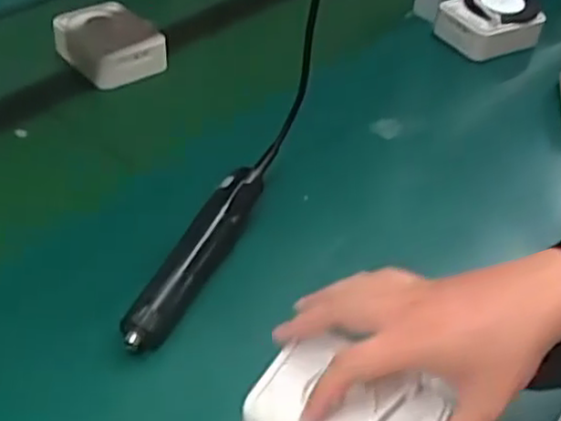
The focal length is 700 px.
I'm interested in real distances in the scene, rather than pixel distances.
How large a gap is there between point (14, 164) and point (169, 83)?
8.77 inches

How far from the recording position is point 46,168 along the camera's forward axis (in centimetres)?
78.7

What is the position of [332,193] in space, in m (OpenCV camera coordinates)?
(0.054, -0.018, 0.732)

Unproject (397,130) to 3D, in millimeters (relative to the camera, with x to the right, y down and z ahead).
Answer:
(132, -91, 794)

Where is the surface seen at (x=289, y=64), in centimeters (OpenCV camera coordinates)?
(1.3, -21.1, 101.3)

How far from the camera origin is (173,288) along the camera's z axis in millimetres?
570

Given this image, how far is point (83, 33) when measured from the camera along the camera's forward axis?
85.8cm

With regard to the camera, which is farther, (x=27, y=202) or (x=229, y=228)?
(x=27, y=202)

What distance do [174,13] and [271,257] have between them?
53.7cm

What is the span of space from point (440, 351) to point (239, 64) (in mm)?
616

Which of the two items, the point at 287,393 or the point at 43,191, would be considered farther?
the point at 43,191

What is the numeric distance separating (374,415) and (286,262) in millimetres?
234

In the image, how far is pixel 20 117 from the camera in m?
0.783

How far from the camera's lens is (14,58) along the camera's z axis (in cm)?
97.1

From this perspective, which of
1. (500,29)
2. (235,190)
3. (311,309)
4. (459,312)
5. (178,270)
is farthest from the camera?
(500,29)

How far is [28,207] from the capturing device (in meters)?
0.790

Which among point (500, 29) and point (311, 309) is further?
point (500, 29)

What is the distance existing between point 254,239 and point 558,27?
589 mm

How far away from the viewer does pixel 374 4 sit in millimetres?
1296

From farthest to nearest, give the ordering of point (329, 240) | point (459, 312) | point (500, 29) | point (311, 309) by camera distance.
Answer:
1. point (500, 29)
2. point (329, 240)
3. point (311, 309)
4. point (459, 312)

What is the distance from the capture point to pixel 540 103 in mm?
893

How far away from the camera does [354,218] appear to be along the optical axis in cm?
74.4

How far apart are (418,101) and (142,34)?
1.120ft
